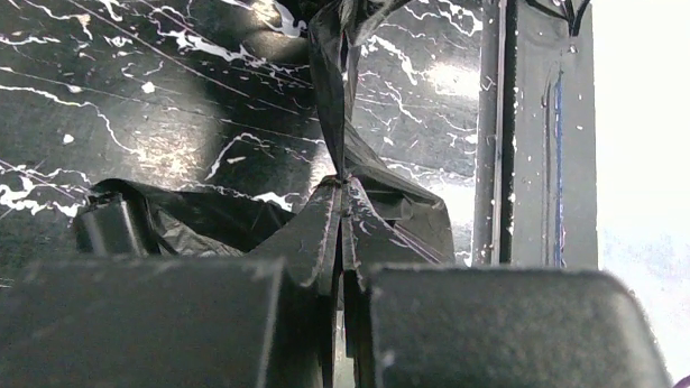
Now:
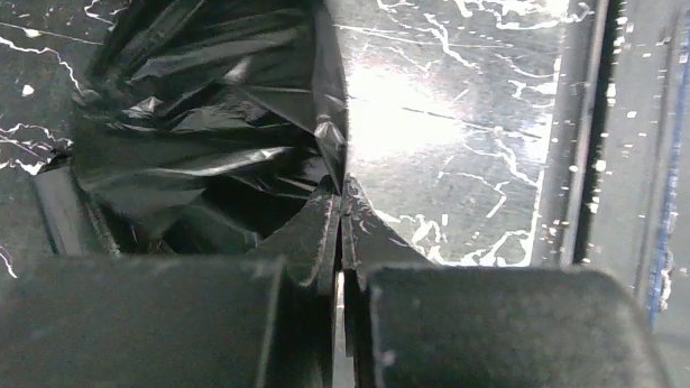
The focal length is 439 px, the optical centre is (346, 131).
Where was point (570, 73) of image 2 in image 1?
[484, 128]
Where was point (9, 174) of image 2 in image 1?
[47, 215]
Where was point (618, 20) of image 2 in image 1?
[514, 89]
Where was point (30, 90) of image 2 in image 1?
[70, 138]
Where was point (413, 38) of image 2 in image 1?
[378, 100]
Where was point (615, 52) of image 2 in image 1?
[514, 112]
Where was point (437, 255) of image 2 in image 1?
hidden
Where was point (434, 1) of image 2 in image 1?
[391, 72]
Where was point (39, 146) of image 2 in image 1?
[76, 189]
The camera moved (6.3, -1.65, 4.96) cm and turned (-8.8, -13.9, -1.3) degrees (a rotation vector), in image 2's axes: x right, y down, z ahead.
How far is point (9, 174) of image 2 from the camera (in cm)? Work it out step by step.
Match in image 1: (47, 215)
Lens distortion: small
With the camera's turn undone = (47, 215) rotated by (8.8, 13.9, 1.3) degrees = (185, 136)
Parallax in x = 185 - 9 = 176 px
Pixels from centre = 185 - 346 = -161 px
Depth = (focal length * move right - pixels from centre * move ahead) / parallax = (439 * 6.3 - (-161) * 4.96) / 176 = (2765.7 - (-798.56)) / 176 = 3564.26 / 176 = 20.3 cm
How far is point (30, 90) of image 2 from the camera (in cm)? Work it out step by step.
Match in image 1: (70, 138)
Lens distortion: small
With the camera's turn undone = (70, 138) rotated by (8.8, 13.9, 1.3) degrees = (200, 68)
Parallax in x = 200 - 30 = 170 px
Pixels from centre = 200 - 346 = -146 px
Depth = (focal length * move right - pixels from centre * move ahead) / parallax = (439 * 6.3 - (-146) * 4.96) / 170 = (2765.7 - (-724.16)) / 170 = 3489.86 / 170 = 20.5 cm
